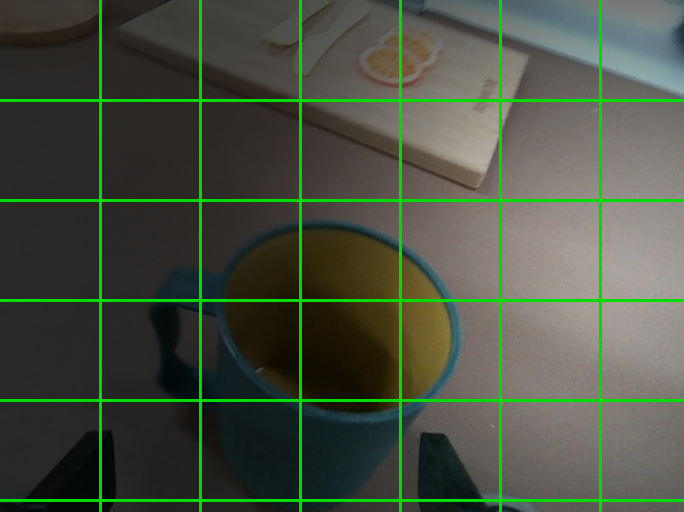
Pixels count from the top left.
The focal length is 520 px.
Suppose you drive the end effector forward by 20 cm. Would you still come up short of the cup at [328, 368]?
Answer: No.
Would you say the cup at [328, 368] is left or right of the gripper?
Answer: right
